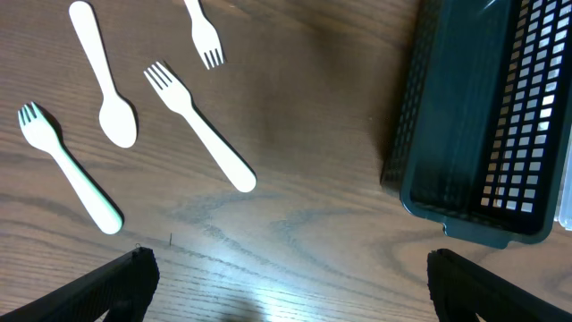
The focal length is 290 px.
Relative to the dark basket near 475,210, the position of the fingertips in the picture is lower.
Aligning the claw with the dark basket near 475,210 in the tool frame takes 19.6 centimeters to the right and 10.7 centimeters down.
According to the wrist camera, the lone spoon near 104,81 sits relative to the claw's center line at 1.5 centimeters up.
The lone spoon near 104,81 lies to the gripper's left.
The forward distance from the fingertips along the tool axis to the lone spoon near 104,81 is 23.4 centimeters.
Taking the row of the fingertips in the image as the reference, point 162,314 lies below it.
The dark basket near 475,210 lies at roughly 30.2 centimeters from the camera.
